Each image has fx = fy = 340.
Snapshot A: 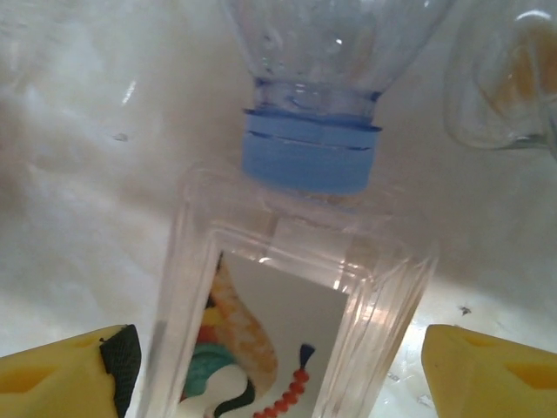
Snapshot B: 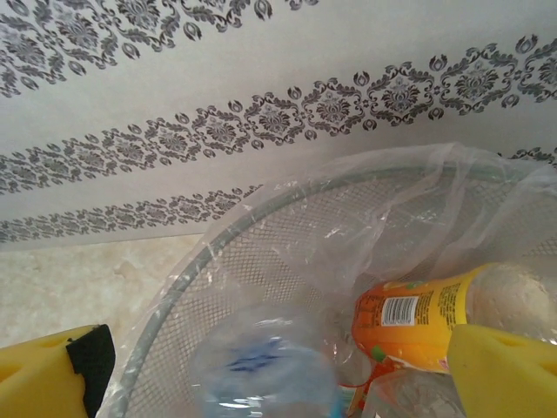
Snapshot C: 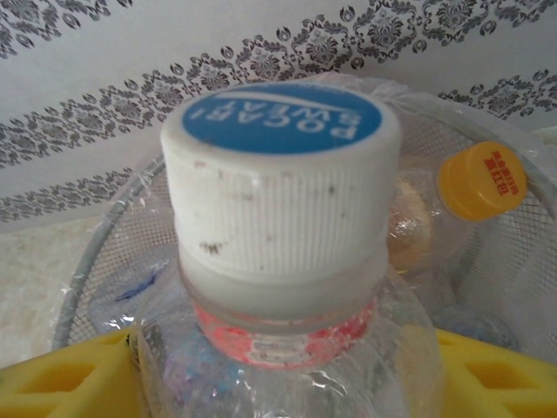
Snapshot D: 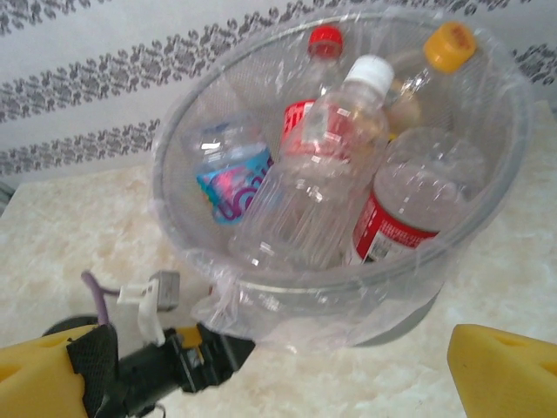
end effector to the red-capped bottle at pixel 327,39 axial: 269 mm.
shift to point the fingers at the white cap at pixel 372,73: Right 63 mm; up 57 mm.
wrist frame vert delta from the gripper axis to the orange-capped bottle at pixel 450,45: Up 74 mm.
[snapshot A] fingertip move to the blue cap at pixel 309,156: Right 6 mm; up 51 mm; forward 3 mm.
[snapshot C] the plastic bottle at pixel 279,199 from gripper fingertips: 54 mm.
